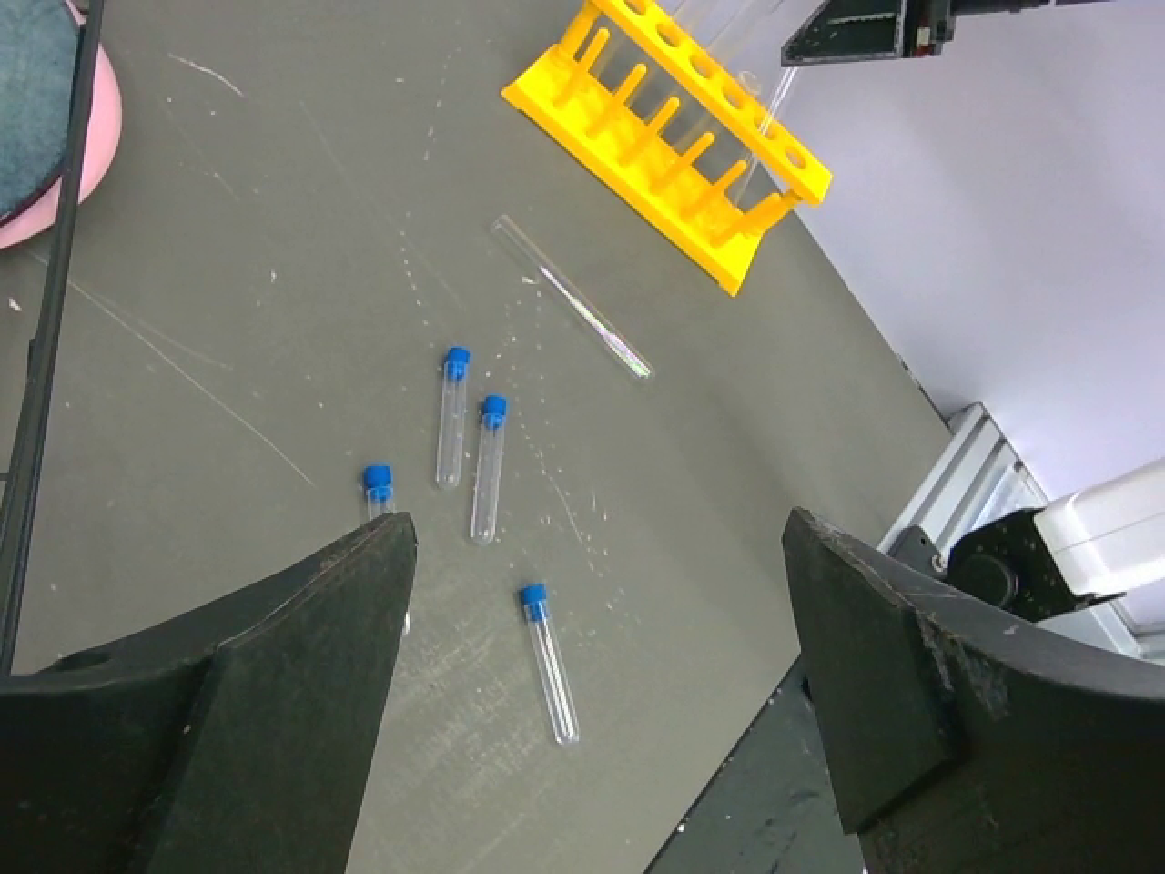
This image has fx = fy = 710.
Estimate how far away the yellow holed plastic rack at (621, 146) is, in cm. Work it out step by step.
Actual span ≈ 21.3 cm
Edge pixels: (565, 36), (769, 228)
Span in pixels = √((769 - 565)² + (228 - 36)²) = 280 px
Depth = focal length · actual span / span in pixels = 710 · 21.3 / 280 = 54.0 cm
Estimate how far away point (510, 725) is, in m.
0.362
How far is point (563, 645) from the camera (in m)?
0.393
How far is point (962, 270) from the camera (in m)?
0.670
